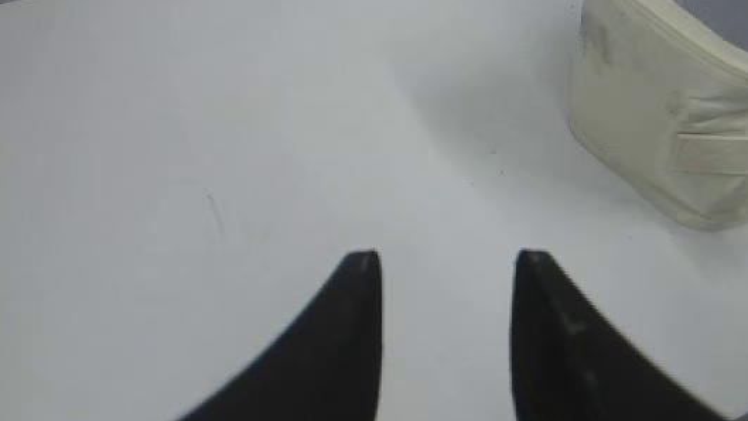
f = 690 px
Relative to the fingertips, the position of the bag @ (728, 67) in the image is higher.
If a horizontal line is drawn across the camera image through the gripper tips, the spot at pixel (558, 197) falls above it.
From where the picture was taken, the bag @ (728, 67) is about 33.6 cm away.
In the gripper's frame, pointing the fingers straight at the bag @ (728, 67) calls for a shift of 13.9 cm to the right and 2.5 cm down.
